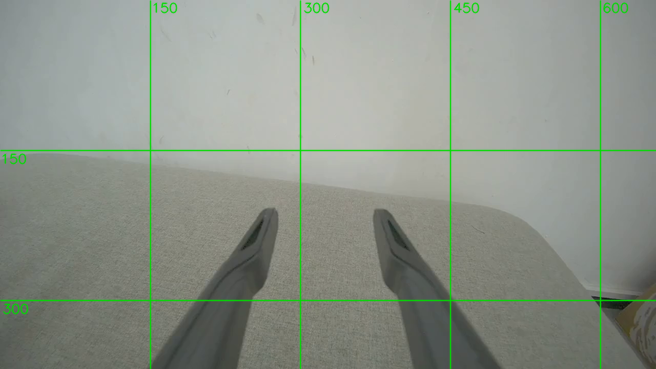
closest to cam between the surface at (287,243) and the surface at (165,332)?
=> surface at (165,332)
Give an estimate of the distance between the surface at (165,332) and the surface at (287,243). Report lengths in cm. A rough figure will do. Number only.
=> 14
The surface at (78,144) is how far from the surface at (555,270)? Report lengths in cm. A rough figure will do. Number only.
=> 106
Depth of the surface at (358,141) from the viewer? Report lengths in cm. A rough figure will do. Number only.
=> 54
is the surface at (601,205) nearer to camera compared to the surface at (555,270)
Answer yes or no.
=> No
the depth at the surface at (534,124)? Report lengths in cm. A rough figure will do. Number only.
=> 46
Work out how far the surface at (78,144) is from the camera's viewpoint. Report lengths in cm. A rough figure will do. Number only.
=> 67
